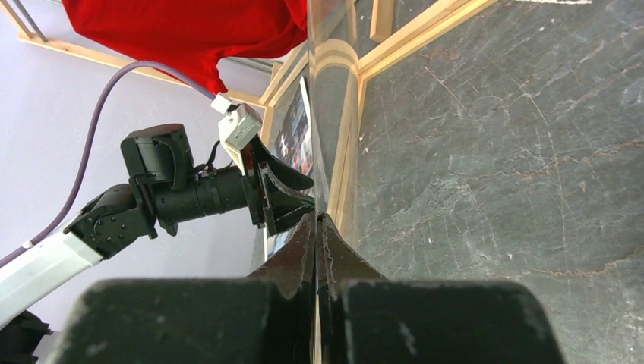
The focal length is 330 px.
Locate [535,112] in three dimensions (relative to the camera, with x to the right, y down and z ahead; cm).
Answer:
(13.7, -4.5, 20.8)

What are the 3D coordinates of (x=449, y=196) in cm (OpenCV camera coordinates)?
(10.3, 1.1, 26.1)

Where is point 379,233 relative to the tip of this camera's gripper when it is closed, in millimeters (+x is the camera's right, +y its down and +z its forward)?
(63, 35, 191)

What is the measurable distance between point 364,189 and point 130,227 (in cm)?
27.6

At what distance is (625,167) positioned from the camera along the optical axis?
16.0cm

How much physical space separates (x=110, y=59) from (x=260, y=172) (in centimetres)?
68.4

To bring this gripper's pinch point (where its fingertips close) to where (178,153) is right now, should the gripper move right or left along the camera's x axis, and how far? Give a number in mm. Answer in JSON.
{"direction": "left", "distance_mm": 159}

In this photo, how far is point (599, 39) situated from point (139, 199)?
42.6cm

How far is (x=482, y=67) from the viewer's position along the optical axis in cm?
25.5

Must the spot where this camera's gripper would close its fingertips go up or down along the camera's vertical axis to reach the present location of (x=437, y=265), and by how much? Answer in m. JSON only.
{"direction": "down", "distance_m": 0.049}

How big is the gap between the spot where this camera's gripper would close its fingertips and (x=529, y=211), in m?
0.139

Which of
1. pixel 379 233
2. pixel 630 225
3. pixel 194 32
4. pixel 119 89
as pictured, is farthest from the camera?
pixel 119 89

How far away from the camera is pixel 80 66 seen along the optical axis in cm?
78.8

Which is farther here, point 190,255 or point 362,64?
point 190,255

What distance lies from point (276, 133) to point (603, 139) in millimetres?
707

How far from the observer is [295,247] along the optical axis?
0.327ft

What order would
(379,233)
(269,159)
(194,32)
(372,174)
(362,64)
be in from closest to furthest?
(379,233), (372,174), (362,64), (269,159), (194,32)

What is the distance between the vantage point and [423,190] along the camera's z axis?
29.1cm

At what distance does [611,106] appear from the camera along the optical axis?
0.559ft

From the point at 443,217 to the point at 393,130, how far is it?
125mm

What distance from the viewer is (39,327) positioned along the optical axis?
448 mm

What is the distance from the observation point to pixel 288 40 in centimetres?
54.7

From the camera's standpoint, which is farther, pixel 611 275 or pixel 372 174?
pixel 372 174

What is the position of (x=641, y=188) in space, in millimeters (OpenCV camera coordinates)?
(151, 2, 153)

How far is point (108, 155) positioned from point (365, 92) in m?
0.684

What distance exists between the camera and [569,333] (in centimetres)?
16.8

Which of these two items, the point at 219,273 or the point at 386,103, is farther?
the point at 219,273
